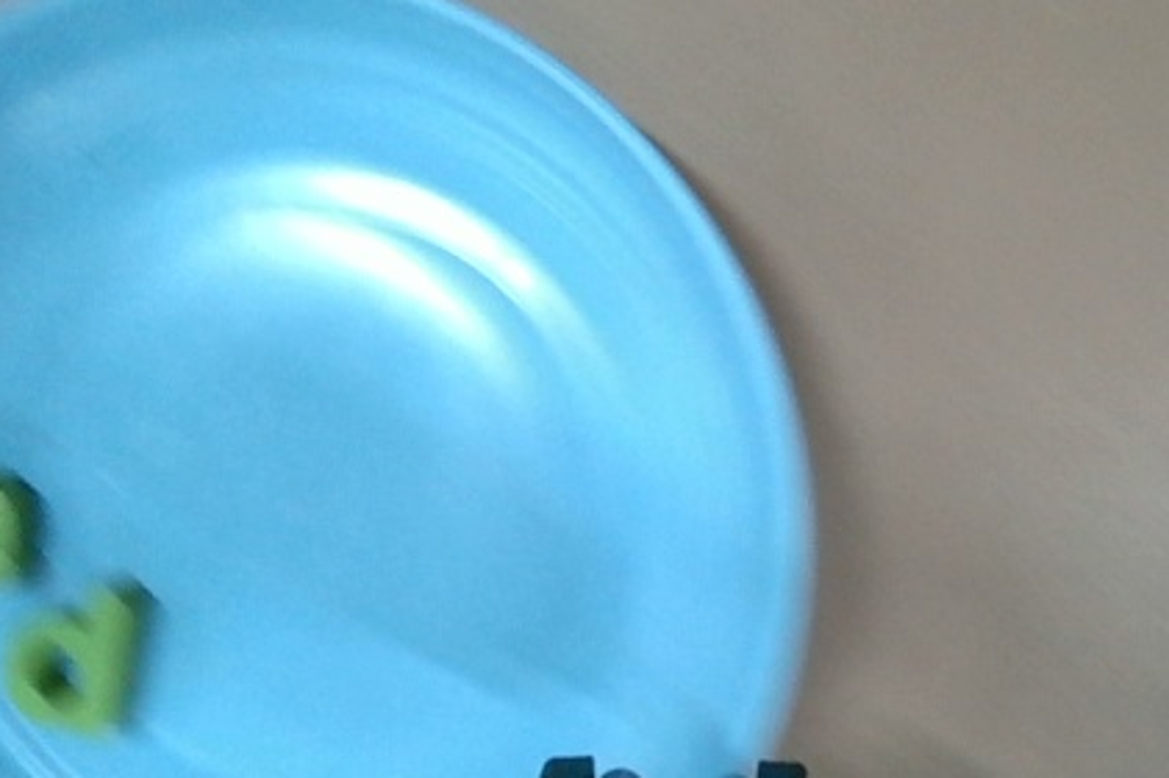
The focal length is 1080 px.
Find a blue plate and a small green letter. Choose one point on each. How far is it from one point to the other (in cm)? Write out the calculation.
Blue plate: at (356, 348), depth ≈ 20.6 cm
Small green letter: at (73, 659), depth ≈ 21.2 cm
Gap in the image plane ≈ 8.5 cm
Depth gap = 21.2 − 20.6 = 0.6 cm
Distance = √(gap in the image plane² + depth gap²) = √(8.5² + 0.6²) = 8.5 cm
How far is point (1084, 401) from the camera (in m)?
0.20
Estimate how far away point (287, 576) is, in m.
0.21
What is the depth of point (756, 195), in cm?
20.3
